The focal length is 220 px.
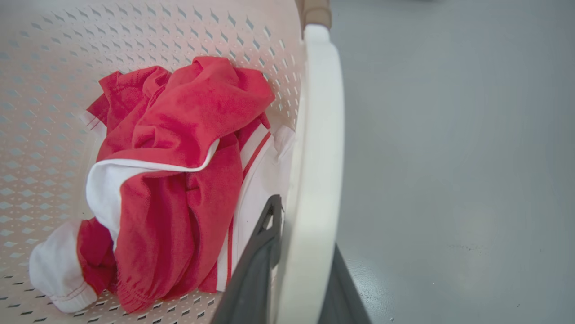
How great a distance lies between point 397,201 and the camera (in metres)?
0.21

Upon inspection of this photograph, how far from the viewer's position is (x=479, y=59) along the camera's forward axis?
0.690 ft

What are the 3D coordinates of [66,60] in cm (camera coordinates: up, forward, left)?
(10.1, 18.0, 19.0)

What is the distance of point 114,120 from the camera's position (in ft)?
0.72

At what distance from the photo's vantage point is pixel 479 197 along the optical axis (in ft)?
0.63

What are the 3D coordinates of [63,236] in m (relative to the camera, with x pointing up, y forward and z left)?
(-0.039, 0.146, 0.154)

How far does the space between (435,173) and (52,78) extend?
350mm

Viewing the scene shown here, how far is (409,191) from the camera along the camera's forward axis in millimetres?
207

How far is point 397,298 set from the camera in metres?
0.20

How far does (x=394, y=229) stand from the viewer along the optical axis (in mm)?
207

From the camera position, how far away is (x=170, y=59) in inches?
7.34

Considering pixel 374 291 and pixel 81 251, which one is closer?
pixel 81 251

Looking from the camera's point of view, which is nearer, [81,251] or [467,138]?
[81,251]

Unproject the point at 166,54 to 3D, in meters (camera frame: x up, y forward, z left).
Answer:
(0.105, 0.184, 0.102)

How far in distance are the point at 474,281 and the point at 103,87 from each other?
0.38 metres

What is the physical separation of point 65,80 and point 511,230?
0.41 meters

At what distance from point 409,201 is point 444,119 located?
85 mm

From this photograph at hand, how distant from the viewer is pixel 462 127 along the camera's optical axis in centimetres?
20.4

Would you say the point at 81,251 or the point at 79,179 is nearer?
the point at 81,251

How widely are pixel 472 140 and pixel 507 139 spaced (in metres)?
0.03

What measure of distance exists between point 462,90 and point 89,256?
345 millimetres
